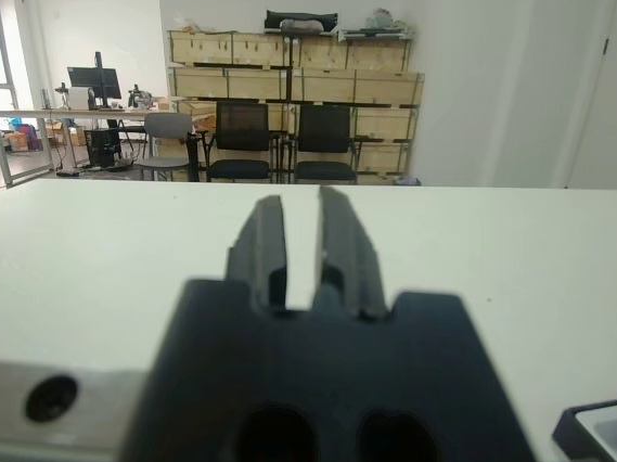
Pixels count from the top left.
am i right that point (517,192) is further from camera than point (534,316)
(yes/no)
Yes.
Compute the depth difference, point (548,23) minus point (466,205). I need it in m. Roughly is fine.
1.63 m.
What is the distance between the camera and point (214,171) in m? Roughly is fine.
2.47 m.
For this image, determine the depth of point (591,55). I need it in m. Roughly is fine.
2.12 m.
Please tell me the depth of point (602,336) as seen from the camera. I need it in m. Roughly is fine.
0.25 m.
